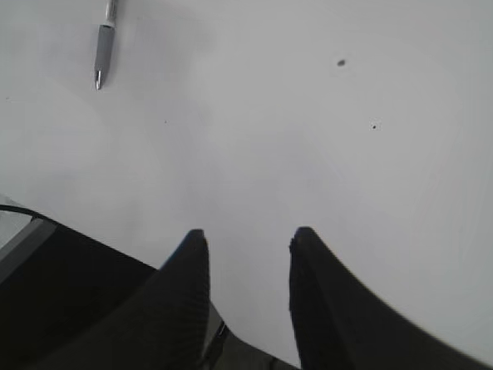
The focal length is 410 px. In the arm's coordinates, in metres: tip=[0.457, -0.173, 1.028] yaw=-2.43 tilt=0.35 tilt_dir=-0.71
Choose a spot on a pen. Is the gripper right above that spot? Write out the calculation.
Pen: at (106, 41)
Where the gripper would land: (256, 160)
Offset right in the image ≈ -0.130 m
Offset up in the image ≈ 0.105 m
Image right, in the arm's axes = (cos(yaw), sin(yaw)) = (cos(-2.43), sin(-2.43)) = (-0.757, -0.653)
Image up, in the arm's axes = (-sin(yaw), cos(yaw)) = (0.653, -0.757)
Move = offset right × image right + offset up × image up = -0.130 × (-0.757, -0.653) + 0.105 × (0.653, -0.757) = (0.167, 0.005) m
Target = tip + move = (0.457, -0.173) + (0.167, 0.005) = (0.624, -0.168) m
Distance to move = √(0.167² + 0.005²) = 0.167 m
Lined up (within 0.02 m)? 0.167 ≥ 0.02, so no
